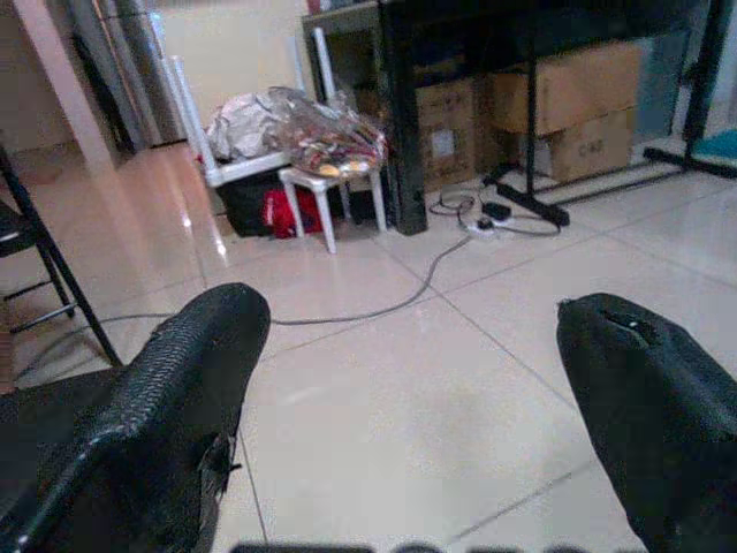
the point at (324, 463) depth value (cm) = 83
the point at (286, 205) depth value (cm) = 160
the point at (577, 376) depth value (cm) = 10
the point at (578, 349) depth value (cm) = 9
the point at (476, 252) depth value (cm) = 138
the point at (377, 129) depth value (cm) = 141
